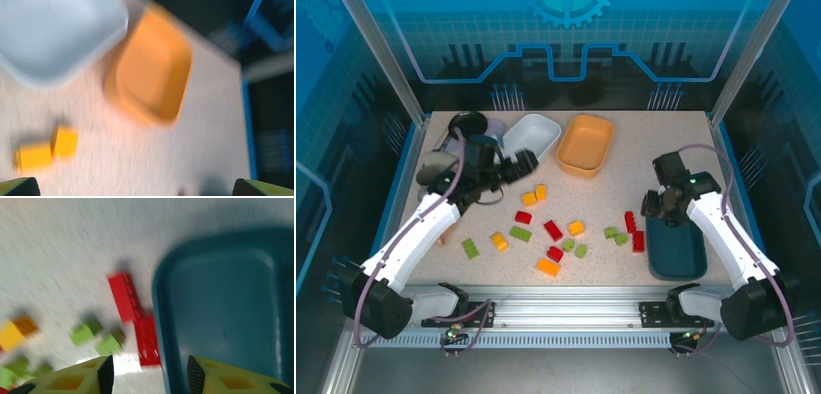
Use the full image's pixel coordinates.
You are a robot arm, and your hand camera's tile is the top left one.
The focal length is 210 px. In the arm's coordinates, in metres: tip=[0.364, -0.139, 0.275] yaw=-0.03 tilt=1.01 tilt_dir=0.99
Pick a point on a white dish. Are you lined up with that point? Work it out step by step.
White dish: at (43, 30)
Spot straight below the gripper: (19, 185)
Error right in the image: about -0.008 m (measured in the arm's xy plane; from this camera angle, the point appears right of the landing spot)
Error up in the image: about 0.245 m
Image right, in the arm's axes = (cos(yaw), sin(yaw)) = (cos(-0.03), sin(-0.03)) = (1.000, -0.030)
Image up, in the arm's axes = (-sin(yaw), cos(yaw)) = (0.030, 1.000)
Move = error right * image right + error up * image up = -0.008 * (1.000, -0.030) + 0.245 * (0.030, 1.000) = (-0.001, 0.245) m
Target = tip + move = (0.364, -0.139) + (-0.001, 0.245) = (0.363, 0.106) m
Distance to move = sqrt((-0.001)^2 + 0.245^2) = 0.245 m
Lined up (within 0.02 m)? 0.245 >= 0.02, so no
